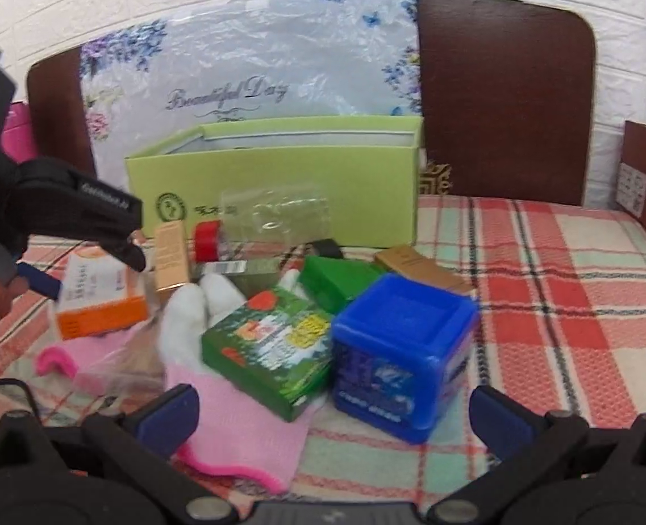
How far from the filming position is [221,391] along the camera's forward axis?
19.9 centimetres

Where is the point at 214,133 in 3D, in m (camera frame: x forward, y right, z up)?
(0.510, -0.138, 0.165)

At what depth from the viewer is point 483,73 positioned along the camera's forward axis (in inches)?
16.40

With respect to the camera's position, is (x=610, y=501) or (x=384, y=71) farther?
(x=384, y=71)

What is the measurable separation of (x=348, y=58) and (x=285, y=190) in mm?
226

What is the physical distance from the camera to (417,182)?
33.2cm

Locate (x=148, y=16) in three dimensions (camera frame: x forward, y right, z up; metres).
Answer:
(0.491, -0.249, 0.353)

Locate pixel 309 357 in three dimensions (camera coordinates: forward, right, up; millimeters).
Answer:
(202, -7, -46)

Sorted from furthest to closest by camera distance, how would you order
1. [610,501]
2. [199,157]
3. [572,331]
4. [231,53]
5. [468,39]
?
1. [231,53]
2. [468,39]
3. [199,157]
4. [572,331]
5. [610,501]

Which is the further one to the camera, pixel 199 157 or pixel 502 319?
pixel 199 157

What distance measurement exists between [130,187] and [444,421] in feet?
1.173

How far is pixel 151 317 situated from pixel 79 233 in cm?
7.9

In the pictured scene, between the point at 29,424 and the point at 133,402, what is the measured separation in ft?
0.493

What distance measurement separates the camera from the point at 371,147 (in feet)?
1.036

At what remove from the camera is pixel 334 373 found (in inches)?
7.64

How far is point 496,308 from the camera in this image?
27.4cm

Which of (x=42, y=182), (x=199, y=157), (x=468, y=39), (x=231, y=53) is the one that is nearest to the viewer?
(x=42, y=182)

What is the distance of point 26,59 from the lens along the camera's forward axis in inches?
21.88

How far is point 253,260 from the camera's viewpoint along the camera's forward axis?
1.007ft

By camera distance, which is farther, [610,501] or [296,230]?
[296,230]

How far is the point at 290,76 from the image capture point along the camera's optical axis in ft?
1.539

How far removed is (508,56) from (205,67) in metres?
0.365

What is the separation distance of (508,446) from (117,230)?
0.227 m
